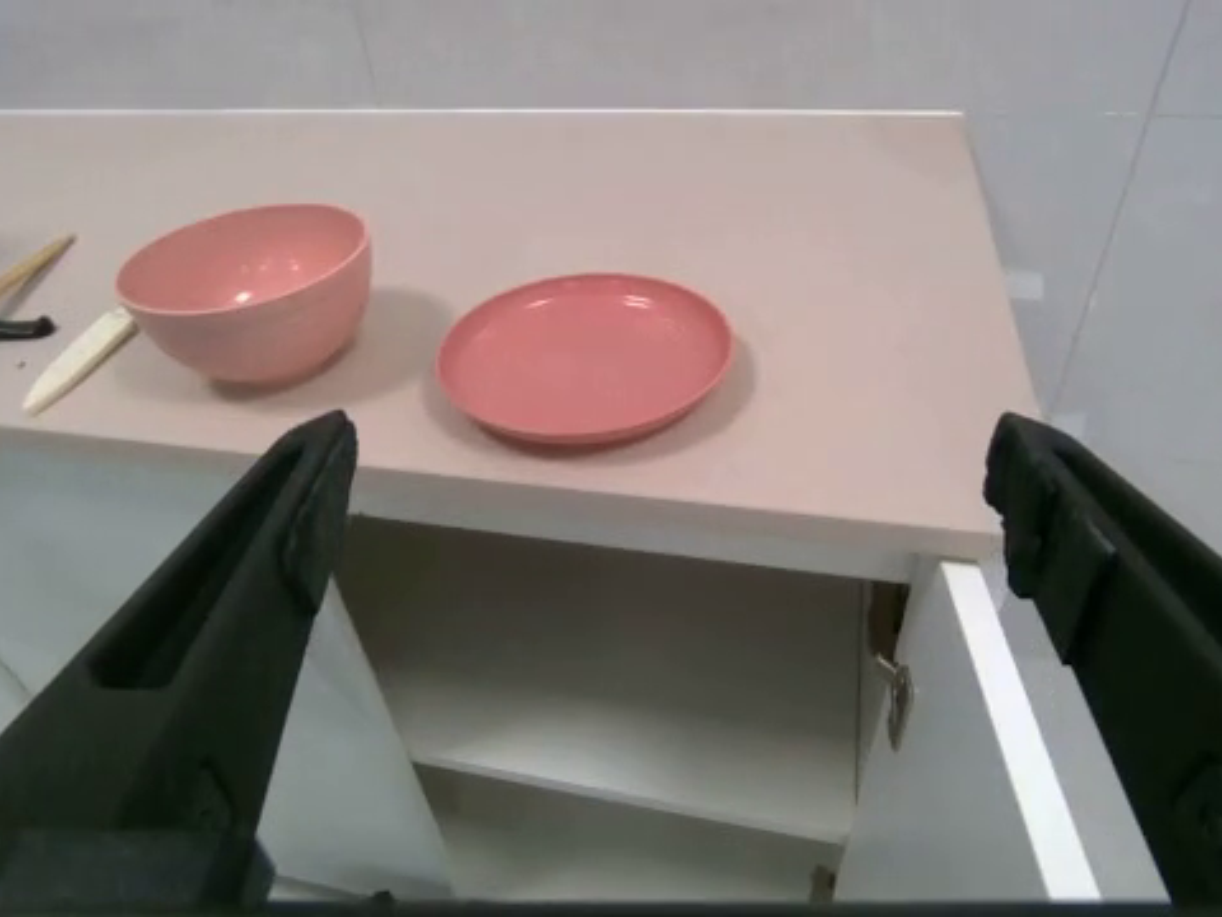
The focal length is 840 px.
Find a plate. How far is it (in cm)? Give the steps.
Pixel: (584, 355)
Edges: (436, 362), (731, 362)
Span in pixels = 731 - 436 = 295 px
True span ≈ 17.0 cm
Depth = focal length * true span / span in pixels = 840 * 17.0 / 295 = 48.4 cm
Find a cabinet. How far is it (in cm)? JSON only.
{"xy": [625, 714], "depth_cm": 73.0}
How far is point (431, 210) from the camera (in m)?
0.697
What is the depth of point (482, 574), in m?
0.854
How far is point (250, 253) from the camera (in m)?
0.547
